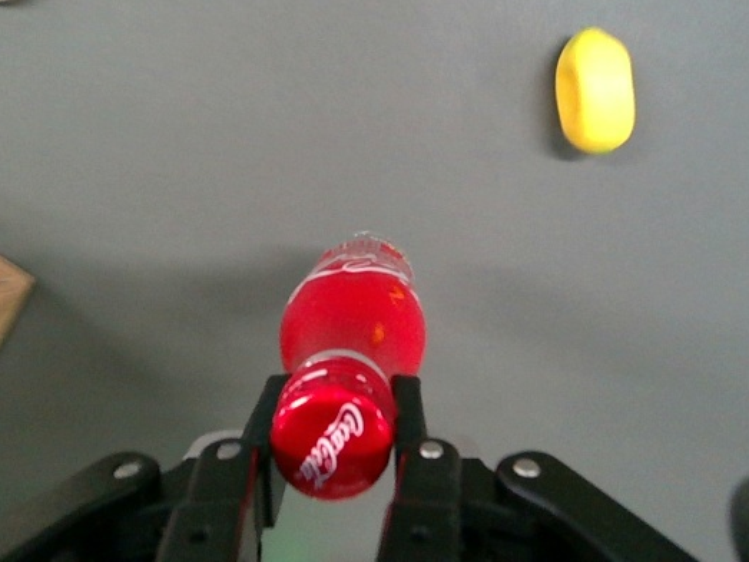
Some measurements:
Find which of the red cap @ column 332, row 429 and the red bottle @ column 353, row 324 lies farther from the camera. The red bottle.
would the red cap @ column 332, row 429 be more than 0.065 m across
(Y/N) N.
